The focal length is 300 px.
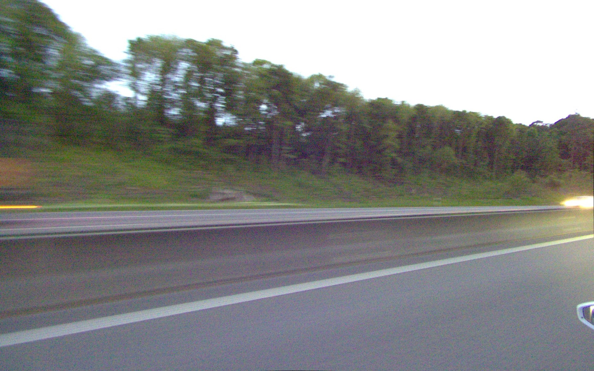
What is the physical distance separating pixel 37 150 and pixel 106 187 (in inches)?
1119

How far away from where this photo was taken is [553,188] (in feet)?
238

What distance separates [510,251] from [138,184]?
42928mm

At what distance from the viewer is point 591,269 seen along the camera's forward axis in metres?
5.88

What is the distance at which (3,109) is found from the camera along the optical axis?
43.9 metres

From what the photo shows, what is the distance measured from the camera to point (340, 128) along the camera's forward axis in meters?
68.4

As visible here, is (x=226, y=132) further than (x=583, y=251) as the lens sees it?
Yes

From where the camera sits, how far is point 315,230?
18.5 ft

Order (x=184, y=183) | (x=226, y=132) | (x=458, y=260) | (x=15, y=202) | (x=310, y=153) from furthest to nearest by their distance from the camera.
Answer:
(x=310, y=153), (x=226, y=132), (x=184, y=183), (x=15, y=202), (x=458, y=260)

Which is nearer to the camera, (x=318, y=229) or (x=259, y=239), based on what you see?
(x=259, y=239)

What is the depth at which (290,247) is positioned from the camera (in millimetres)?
5399

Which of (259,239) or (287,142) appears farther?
(287,142)

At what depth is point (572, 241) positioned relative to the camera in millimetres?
9145

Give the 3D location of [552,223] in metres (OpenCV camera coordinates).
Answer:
(9.15, 1.25, 11.02)

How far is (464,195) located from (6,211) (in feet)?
212

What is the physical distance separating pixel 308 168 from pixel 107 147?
39.5m

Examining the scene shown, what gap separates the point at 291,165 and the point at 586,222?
59.5 meters

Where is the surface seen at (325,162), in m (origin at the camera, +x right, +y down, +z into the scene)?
(5.91, -5.49, 68.38)

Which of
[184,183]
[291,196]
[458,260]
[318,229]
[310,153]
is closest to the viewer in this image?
[318,229]

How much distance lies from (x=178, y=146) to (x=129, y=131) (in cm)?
1163

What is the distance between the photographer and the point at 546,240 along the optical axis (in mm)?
9244

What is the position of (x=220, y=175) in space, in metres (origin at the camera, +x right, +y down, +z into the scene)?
(-13.90, -2.00, 53.40)

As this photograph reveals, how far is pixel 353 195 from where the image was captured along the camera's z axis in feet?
201
